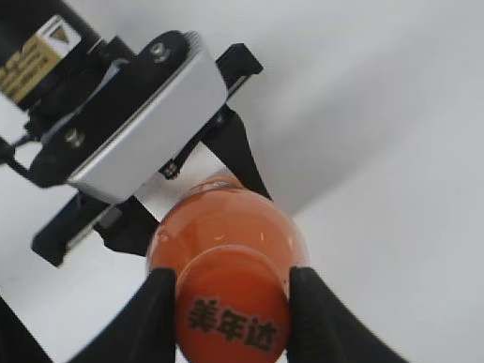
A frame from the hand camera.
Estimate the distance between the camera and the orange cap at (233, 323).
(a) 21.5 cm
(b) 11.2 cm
b
